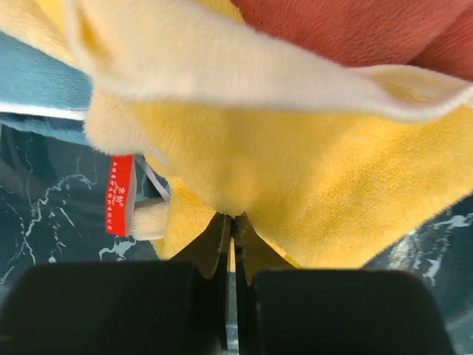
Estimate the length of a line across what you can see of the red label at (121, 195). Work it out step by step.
Actual span ≈ 1.8 cm
Edges: (106, 195), (135, 195)
Span in pixels = 135 - 106 = 29 px
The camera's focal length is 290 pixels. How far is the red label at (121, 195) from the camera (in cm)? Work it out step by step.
Depth = focal length * actual span / span in pixels = 290 * 1.8 / 29 = 18.0 cm
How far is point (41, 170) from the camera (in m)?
0.217
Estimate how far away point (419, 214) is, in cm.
11.8
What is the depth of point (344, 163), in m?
0.120
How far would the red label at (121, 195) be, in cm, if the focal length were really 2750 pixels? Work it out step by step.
Depth = focal length * actual span / span in pixels = 2750 * 1.8 / 29 = 170.7 cm
